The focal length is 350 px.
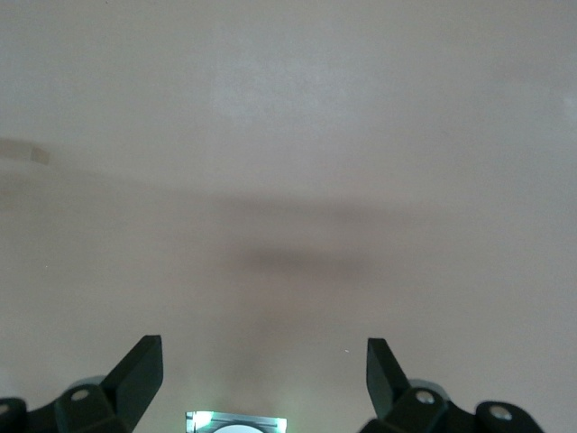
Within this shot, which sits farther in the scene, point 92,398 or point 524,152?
point 524,152

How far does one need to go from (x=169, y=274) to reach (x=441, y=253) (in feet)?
1.57

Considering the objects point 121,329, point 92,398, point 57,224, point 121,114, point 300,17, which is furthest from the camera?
point 121,329

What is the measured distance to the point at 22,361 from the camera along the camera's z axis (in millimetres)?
659

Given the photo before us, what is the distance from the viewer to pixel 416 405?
0.10 meters

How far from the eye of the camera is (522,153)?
0.56 metres

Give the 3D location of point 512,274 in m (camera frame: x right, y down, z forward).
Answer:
(0.390, 0.100, 0.608)

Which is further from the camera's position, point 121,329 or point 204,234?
point 121,329

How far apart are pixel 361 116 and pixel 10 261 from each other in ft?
2.16

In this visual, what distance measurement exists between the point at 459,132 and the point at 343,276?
0.30 m

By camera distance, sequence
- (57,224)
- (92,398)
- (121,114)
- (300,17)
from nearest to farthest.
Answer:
(92,398)
(300,17)
(121,114)
(57,224)

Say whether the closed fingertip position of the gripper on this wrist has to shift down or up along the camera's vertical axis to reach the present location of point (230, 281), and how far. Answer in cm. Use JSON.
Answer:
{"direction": "down", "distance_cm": 5.3}

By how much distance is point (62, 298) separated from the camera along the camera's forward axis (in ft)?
2.06

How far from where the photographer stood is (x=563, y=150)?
56.0 cm

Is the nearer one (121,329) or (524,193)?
(524,193)

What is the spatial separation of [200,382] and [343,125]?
0.54 metres

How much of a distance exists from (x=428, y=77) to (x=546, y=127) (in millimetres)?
209

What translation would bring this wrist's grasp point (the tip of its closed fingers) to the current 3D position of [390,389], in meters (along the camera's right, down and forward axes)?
(0.044, -0.003, -0.050)

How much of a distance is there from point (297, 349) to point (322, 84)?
1.526 ft

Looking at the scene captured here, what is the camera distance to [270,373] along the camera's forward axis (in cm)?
65.8

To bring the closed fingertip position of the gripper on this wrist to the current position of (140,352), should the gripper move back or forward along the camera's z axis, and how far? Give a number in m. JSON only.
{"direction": "back", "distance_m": 0.031}

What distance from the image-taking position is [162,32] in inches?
20.78

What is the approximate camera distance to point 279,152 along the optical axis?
566mm

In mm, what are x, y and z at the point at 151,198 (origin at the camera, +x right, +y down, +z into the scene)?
(-234, -32, 585)

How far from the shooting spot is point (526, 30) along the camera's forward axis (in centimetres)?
52.1

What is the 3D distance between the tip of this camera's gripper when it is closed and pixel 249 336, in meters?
0.51

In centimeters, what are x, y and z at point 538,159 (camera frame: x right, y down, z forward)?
(40.4, -9.6, 56.3)
